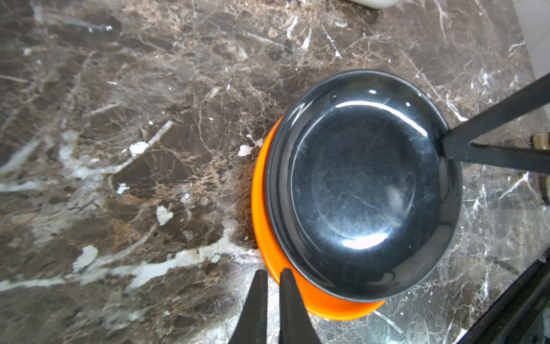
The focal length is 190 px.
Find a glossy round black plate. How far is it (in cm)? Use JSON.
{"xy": [363, 187], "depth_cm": 15.1}
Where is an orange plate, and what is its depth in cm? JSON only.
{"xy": [333, 308], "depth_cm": 12.7}
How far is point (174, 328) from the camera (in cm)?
10.9
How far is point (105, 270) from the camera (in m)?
0.101
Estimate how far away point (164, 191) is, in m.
0.116
